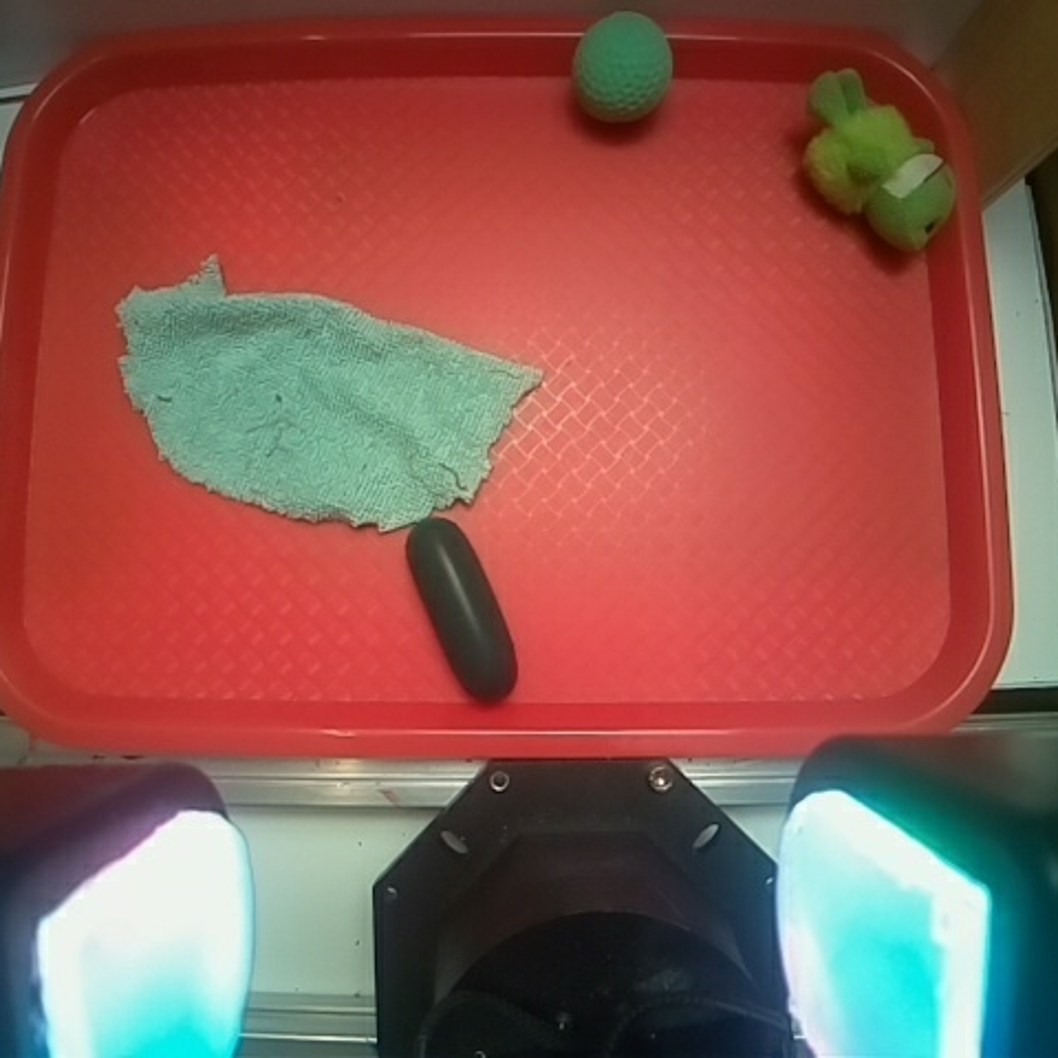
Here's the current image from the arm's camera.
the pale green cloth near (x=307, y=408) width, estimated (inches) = 3.4
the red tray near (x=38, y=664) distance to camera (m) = 0.285
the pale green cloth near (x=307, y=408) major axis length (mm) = 158
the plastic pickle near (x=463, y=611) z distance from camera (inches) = 10.5
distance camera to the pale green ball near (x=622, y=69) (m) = 0.281
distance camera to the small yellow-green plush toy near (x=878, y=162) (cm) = 27.8
